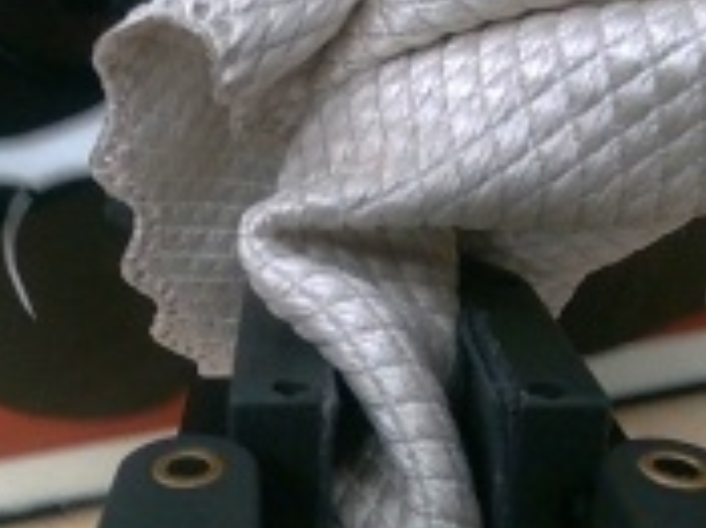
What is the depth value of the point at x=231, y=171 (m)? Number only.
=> 0.089
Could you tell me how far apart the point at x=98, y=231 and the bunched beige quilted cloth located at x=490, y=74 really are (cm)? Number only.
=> 4.2
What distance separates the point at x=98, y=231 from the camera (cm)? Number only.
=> 8.9
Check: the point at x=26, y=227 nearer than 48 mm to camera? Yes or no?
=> no
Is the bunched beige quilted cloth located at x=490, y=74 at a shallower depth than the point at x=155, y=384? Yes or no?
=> yes
